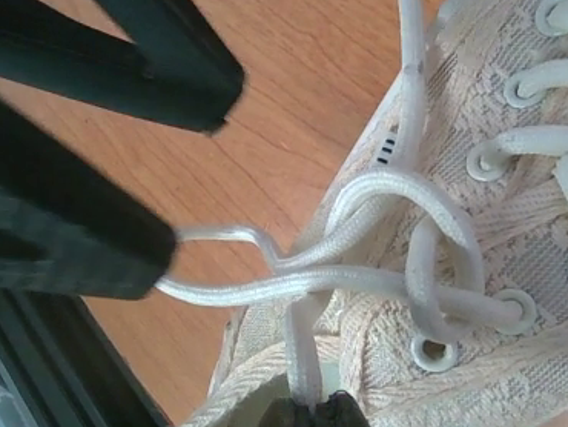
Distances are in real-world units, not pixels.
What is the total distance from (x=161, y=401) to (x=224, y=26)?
0.167m

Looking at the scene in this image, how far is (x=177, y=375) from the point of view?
0.268 metres

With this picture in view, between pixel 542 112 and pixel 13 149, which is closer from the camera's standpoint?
pixel 13 149

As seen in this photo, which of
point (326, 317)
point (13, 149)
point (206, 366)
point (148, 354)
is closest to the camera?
point (13, 149)

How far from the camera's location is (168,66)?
0.339 ft

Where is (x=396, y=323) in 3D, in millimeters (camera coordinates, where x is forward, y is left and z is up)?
(115, -22, -21)

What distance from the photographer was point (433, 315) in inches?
3.95

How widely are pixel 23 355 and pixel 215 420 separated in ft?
0.838

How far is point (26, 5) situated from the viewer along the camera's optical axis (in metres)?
0.112

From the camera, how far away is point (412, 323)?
0.113m

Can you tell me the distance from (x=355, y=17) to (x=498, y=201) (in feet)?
0.353

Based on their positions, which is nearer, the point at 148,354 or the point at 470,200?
the point at 470,200

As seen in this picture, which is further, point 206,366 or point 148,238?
point 206,366

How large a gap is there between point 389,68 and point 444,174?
0.261 feet

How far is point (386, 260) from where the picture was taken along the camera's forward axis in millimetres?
122

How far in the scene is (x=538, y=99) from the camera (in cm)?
11.5

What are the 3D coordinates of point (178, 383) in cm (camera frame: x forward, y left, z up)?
(26.8, 4.6, -7.5)

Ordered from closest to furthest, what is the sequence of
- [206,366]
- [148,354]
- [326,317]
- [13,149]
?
[13,149] < [326,317] < [206,366] < [148,354]

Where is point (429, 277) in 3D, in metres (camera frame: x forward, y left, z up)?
(0.101, -0.025, -0.011)

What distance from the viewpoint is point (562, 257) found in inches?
4.19

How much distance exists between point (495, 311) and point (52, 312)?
0.287 metres

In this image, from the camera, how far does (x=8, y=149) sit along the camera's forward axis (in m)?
0.067
